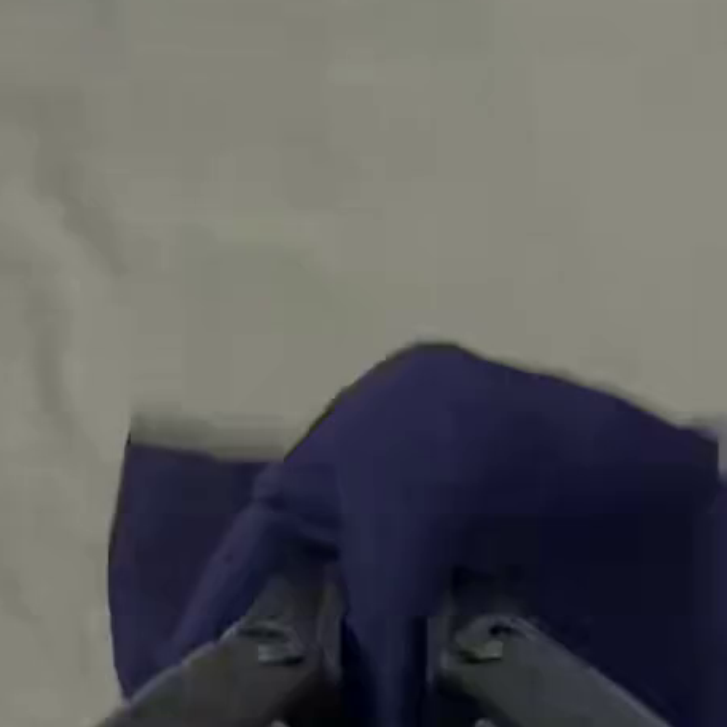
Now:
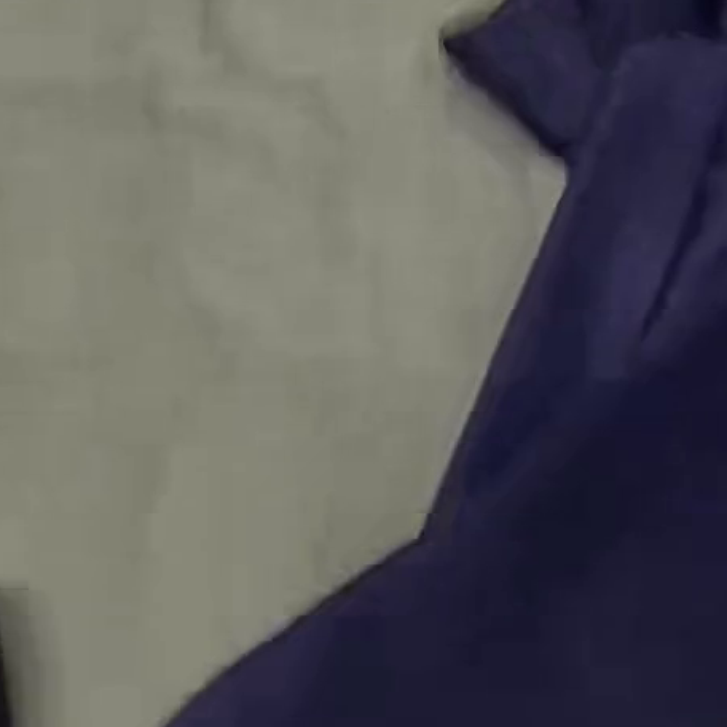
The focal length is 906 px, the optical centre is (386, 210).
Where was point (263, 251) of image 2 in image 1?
[98, 671]
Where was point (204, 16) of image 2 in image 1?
[39, 376]
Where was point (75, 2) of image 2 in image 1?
out of view
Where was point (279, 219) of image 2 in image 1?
[114, 634]
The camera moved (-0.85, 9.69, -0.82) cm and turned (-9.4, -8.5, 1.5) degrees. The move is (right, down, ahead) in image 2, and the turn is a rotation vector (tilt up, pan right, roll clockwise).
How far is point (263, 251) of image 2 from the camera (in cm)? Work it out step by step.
In image 1: (98, 671)
Lens distortion: too large to triangulate
Depth by eye ≈ 31.6 cm
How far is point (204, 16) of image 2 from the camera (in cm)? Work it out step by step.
In image 1: (39, 376)
Lens distortion: too large to triangulate
Depth by eye ≈ 38.9 cm
